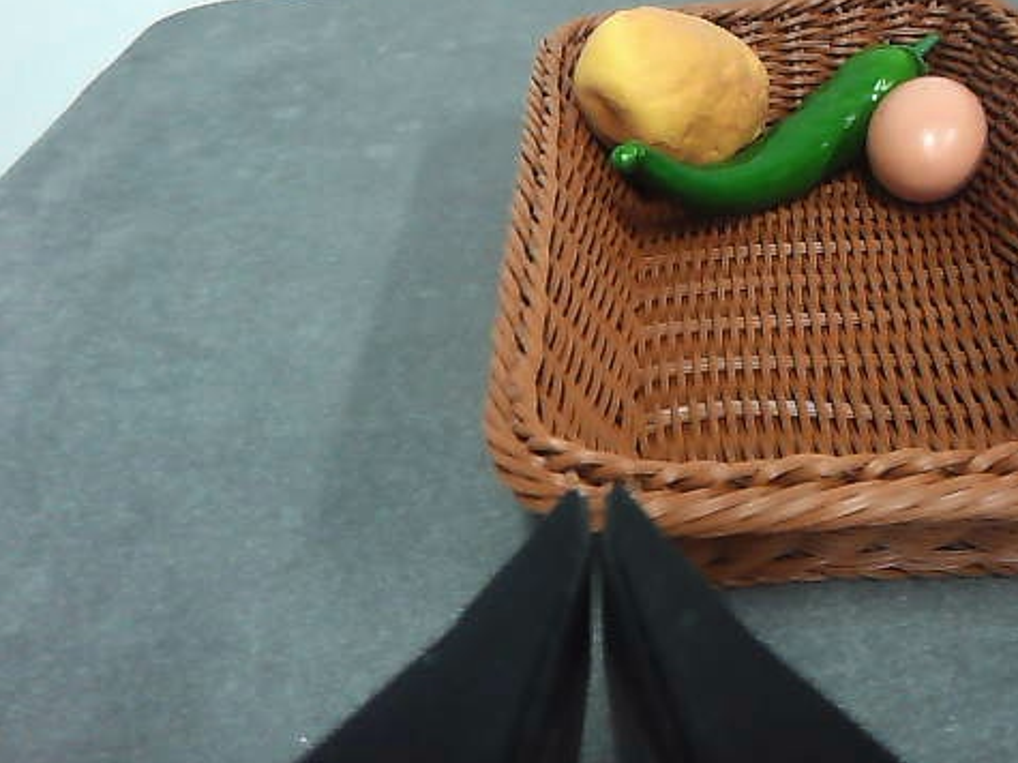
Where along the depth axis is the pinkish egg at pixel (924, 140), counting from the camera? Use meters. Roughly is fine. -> 0.35 meters
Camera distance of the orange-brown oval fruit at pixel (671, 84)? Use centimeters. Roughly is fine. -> 35 centimeters
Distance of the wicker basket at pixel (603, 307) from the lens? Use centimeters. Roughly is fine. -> 31 centimeters
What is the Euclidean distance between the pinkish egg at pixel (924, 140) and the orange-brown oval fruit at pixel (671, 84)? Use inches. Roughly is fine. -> 4 inches
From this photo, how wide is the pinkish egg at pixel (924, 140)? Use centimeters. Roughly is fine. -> 4 centimeters
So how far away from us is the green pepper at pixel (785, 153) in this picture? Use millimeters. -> 370 millimeters
